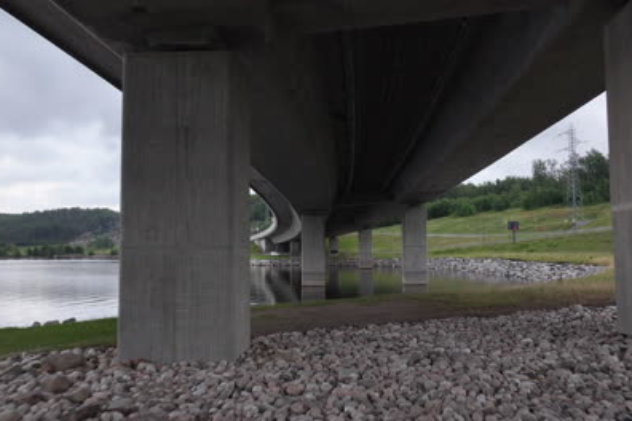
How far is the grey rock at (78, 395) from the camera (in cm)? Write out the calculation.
Edge pixels: (65, 397), (90, 388)
Real size ≈ 33.8 cm
Apparent size = sqrt((90 - 65)^2 + (397 - 388)^2) = 27 px
Focal length ≈ 480 px
Depth = focal length * real size / apparent size = 480 * 33.8 / 27 = 600.9 cm
